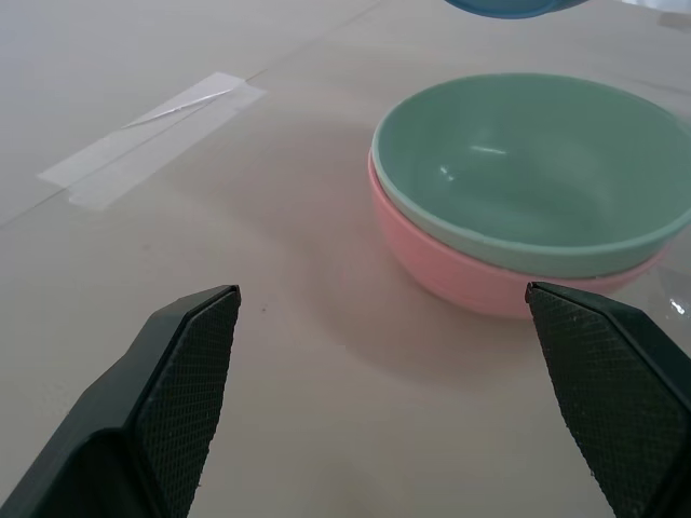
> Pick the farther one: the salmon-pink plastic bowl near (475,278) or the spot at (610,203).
The spot at (610,203)
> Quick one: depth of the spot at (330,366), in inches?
7.4 inches
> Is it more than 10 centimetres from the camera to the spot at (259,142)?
Yes
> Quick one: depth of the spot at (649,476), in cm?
6.2 centimetres
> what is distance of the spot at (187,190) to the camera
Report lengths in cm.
26.7 centimetres
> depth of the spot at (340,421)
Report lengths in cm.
17.0 centimetres
